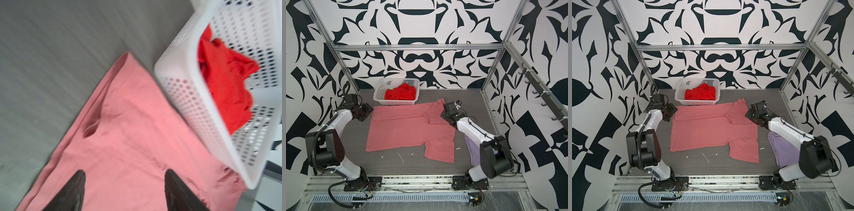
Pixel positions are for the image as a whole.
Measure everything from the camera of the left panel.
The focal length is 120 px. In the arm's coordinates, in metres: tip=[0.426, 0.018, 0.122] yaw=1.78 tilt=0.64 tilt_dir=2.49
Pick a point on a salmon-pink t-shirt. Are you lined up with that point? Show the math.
Salmon-pink t-shirt: at (124, 125)
Going straight down, the gripper lands at: (86, 139)
Gap right in the image ≈ 0.064 m
Gap up in the image ≈ 0.013 m
Image right, in the arm's axes = (cos(yaw), sin(yaw)) = (cos(1.78), sin(1.78)) = (-0.208, 0.978)
Image up, in the arm's axes = (-sin(yaw), cos(yaw)) = (-0.978, -0.208)
Move = gap right × image right + gap up × image up = 0.064 × (-0.208, 0.978) + 0.013 × (-0.978, -0.208) = (-0.026, 0.060) m
New position = tip + move = (0.426, 0.018) + (-0.026, 0.060) = (0.400, 0.078) m
Distance to move = √((-0.026)² + 0.060²) = 0.065 m
Lined up (within 0.02 m)? 0.065 ≥ 0.02, so no
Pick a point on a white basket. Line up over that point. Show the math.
White basket: at (182, 77)
Going straight down, the gripper lands at: (86, 139)
Gap right in the image ≈ 0.107 m
Gap up in the image ≈ 0.082 m
Image right, in the arm's axes = (cos(yaw), sin(yaw)) = (cos(1.78), sin(1.78)) = (-0.208, 0.978)
Image up, in the arm's axes = (-sin(yaw), cos(yaw)) = (-0.978, -0.208)
Move = gap right × image right + gap up × image up = 0.107 × (-0.208, 0.978) + 0.082 × (-0.978, -0.208) = (-0.102, 0.088) m
New position = tip + move = (0.426, 0.018) + (-0.102, 0.088) = (0.324, 0.106) m
Distance to move = √((-0.102)² + 0.088²) = 0.135 m
Lined up to begin with (within 0.02 m)? 0.135 ≥ 0.02, so no
